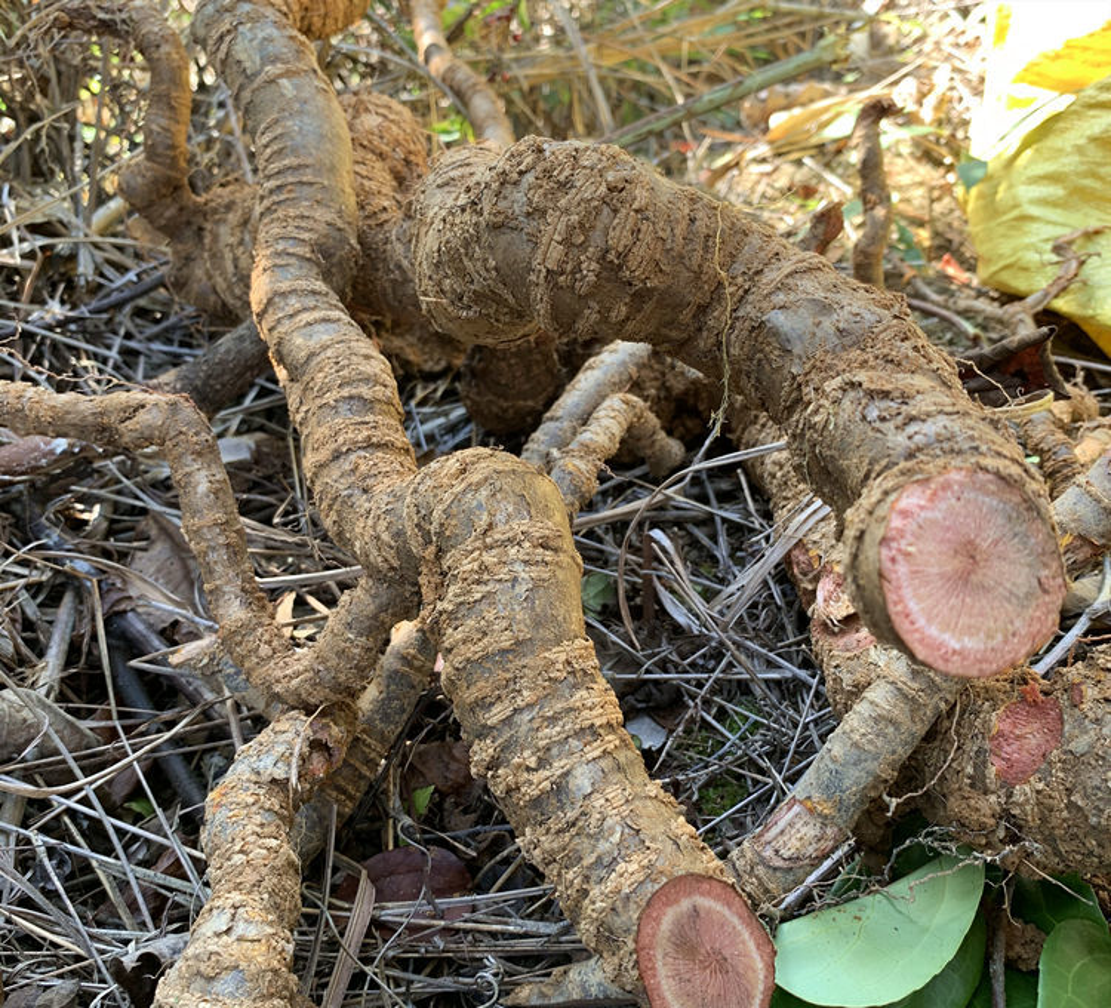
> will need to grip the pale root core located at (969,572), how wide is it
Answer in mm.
Around 49 mm
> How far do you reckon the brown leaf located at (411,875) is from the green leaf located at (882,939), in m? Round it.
Around 0.16 m
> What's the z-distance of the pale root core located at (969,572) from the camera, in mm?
Around 356 mm
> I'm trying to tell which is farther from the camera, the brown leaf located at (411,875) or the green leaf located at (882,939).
The brown leaf
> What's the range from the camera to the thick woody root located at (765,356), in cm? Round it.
Around 44 cm
